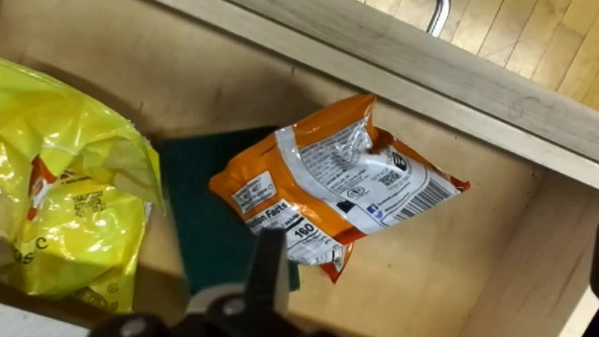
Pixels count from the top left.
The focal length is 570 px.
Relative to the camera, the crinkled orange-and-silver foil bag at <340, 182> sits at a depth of 291 mm.
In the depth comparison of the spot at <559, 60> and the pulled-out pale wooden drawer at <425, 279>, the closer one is the pulled-out pale wooden drawer at <425, 279>.
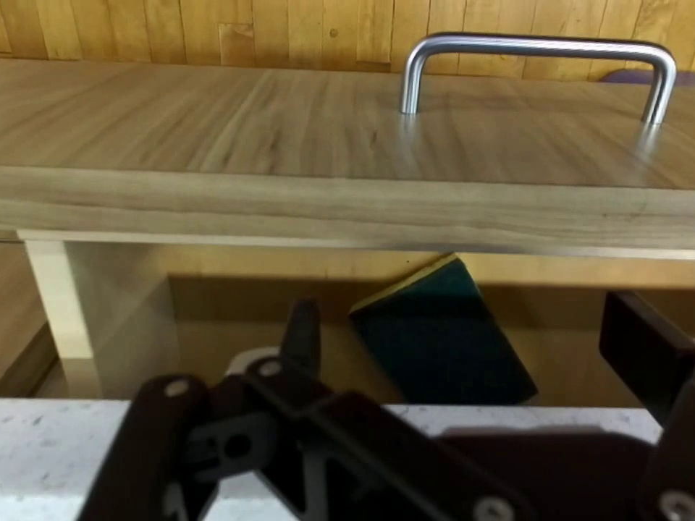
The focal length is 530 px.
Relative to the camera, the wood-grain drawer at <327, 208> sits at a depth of 155 mm.
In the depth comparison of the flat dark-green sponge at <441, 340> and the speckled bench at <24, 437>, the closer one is the speckled bench.
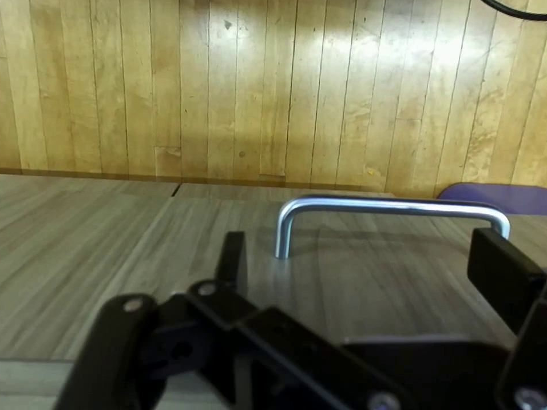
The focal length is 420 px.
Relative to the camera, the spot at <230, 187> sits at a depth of 866 mm.
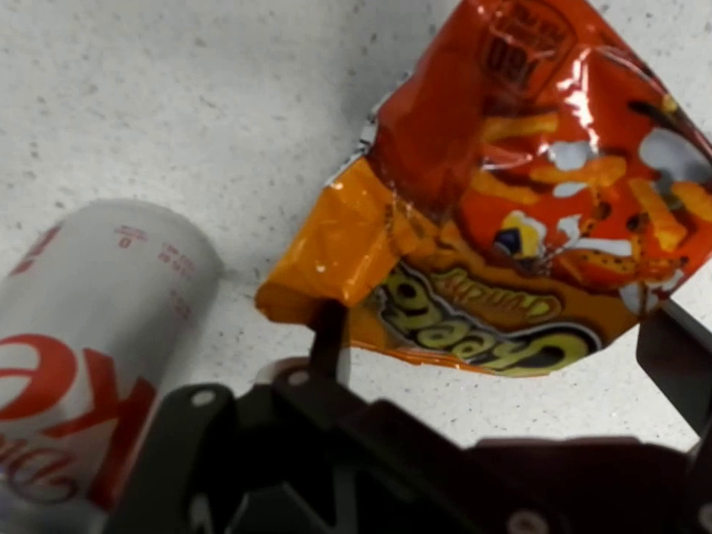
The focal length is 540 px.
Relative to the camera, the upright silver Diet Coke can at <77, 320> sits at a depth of 132 mm.
